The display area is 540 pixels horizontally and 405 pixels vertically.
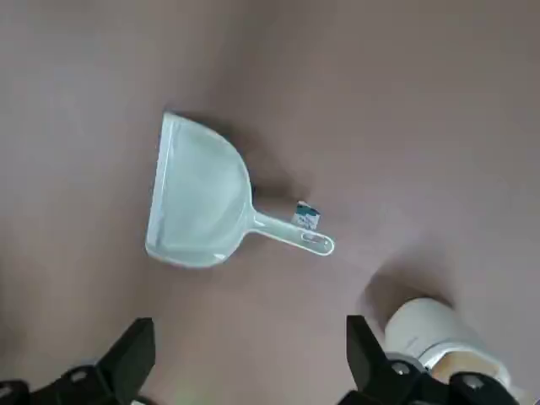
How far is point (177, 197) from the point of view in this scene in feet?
1.74

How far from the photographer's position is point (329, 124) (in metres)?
0.49

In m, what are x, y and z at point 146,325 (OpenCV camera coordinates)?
(-0.051, 0.049, 0.132)

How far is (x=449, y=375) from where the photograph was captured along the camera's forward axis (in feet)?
1.77

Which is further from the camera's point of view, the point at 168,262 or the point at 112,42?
the point at 168,262

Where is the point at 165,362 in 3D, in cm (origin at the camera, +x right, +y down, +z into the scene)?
(-20.2, 30.4, 62.1)

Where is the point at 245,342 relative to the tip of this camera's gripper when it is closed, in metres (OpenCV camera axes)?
(-0.038, 0.201, 0.445)

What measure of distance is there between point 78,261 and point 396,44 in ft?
2.04

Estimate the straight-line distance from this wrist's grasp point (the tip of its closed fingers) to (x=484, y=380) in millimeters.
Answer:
95

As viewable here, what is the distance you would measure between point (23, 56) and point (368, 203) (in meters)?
0.57

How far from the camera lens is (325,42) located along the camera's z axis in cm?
46.0

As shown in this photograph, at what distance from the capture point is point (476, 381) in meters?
0.09

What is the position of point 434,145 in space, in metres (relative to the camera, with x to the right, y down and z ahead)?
(0.246, -0.088, 0.490)

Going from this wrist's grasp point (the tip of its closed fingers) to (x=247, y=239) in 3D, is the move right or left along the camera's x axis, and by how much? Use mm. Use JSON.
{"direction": "left", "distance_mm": 31}

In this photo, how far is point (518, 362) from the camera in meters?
0.59

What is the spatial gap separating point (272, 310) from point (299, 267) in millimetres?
96

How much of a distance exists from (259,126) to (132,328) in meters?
0.41

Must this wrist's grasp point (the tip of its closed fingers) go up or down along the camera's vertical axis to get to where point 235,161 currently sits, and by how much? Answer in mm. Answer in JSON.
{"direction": "up", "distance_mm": 120}

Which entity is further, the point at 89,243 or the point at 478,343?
the point at 89,243

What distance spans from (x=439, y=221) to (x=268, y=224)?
10.77 inches

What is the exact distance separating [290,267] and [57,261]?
41.2cm

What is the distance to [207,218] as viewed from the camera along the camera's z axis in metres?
0.54

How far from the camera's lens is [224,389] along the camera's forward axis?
2.074 feet

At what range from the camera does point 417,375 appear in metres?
0.09
